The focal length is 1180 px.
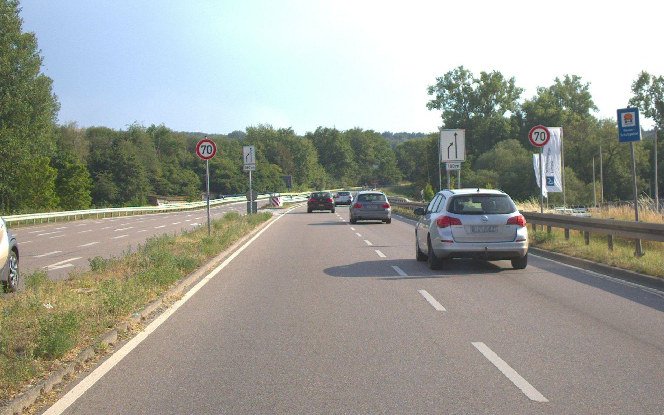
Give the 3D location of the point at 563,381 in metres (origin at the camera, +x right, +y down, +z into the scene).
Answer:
(1.86, 1.41, 9.45)

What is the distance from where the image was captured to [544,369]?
10.0 metres

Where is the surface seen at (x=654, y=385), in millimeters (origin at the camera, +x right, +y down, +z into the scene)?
(2527, 1404, 9218)

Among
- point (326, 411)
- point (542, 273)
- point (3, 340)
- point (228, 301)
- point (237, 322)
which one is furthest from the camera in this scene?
point (542, 273)

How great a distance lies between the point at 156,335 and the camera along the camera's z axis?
12.4 metres

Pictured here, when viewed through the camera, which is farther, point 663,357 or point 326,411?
point 663,357

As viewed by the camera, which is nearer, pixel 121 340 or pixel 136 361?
pixel 136 361

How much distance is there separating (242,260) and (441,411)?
17.3 metres

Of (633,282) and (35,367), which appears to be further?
(633,282)

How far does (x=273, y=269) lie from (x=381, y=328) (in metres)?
9.83

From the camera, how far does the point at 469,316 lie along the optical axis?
561 inches

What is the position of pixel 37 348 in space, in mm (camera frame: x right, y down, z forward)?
(-2439, 1205, 9895)

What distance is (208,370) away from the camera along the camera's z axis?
10076 mm

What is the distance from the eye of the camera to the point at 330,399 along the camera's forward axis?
8781 millimetres

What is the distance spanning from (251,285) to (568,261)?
8.10 m

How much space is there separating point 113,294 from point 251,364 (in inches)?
209

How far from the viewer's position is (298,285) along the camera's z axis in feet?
61.9

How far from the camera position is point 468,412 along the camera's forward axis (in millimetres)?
8160

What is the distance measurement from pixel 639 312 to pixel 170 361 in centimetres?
654

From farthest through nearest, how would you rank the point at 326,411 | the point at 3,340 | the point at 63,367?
1. the point at 3,340
2. the point at 63,367
3. the point at 326,411

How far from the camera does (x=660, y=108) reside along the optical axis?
71.8 feet

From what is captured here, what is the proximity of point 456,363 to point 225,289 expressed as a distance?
8233 mm

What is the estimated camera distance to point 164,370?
396 inches
